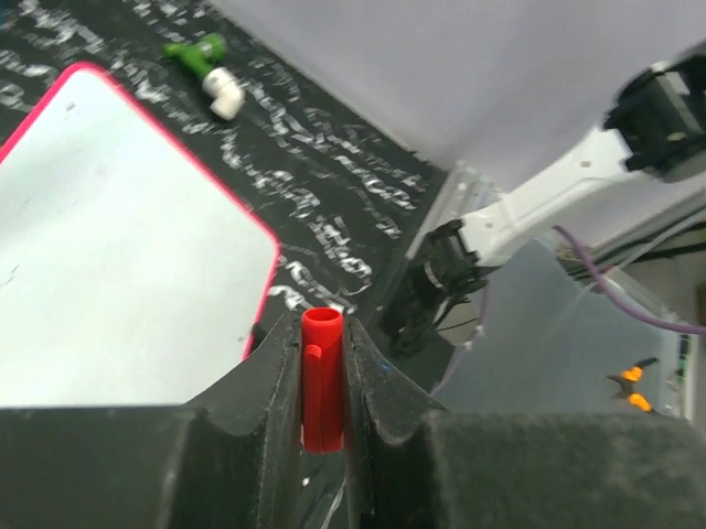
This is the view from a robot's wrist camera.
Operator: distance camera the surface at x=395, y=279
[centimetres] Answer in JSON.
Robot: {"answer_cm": 70.0}
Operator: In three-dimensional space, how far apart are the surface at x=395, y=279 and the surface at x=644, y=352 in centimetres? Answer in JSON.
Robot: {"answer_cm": 50.4}
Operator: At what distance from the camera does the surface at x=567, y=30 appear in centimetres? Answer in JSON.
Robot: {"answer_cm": 65.7}
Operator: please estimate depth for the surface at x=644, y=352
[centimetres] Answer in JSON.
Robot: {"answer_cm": 86.6}
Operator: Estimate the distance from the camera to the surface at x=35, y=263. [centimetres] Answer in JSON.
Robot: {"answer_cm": 35.2}
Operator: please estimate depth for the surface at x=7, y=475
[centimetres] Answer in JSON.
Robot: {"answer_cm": 3.0}
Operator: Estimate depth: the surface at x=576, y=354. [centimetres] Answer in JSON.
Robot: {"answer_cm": 78.8}
